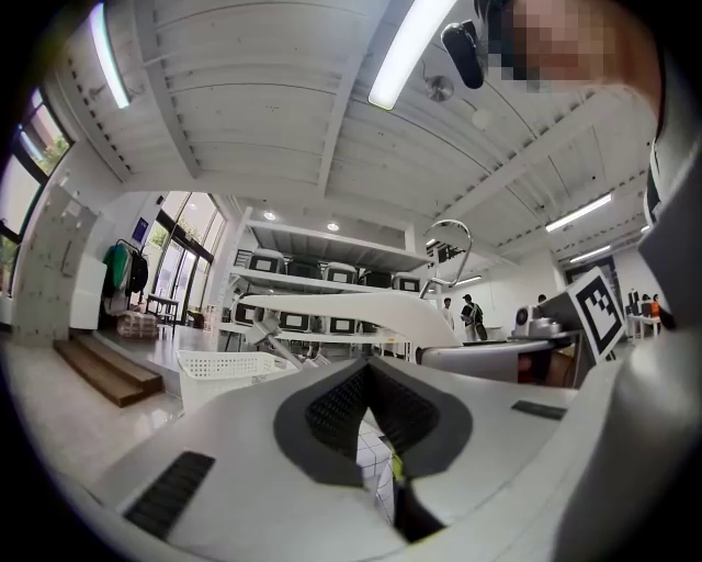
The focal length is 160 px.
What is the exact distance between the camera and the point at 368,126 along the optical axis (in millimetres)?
1237

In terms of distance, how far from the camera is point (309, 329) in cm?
128.0

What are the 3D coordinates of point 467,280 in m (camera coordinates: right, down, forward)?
(3.504, 0.091, 4.878)

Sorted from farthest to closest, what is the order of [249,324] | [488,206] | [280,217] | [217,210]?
1. [280,217]
2. [217,210]
3. [488,206]
4. [249,324]

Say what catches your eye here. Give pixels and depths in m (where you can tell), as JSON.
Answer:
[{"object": "basket", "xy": [225, 369], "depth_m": 0.438}, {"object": "hanger", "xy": [361, 313]}]

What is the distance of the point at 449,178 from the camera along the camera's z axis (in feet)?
5.659

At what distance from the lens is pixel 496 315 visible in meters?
3.954

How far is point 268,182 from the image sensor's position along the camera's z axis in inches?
71.80

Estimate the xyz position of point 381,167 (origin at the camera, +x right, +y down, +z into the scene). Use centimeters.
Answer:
(23.8, -128.7, 171.4)

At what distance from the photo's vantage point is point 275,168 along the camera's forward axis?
1697 millimetres

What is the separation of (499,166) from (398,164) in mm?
1211

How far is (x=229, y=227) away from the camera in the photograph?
15.989ft

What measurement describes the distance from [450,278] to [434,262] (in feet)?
12.669

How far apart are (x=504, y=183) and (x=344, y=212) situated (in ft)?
6.670

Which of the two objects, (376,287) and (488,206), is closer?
(376,287)

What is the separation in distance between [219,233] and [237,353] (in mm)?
6299

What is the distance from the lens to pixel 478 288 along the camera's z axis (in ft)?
15.182

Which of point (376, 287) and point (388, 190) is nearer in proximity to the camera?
point (376, 287)
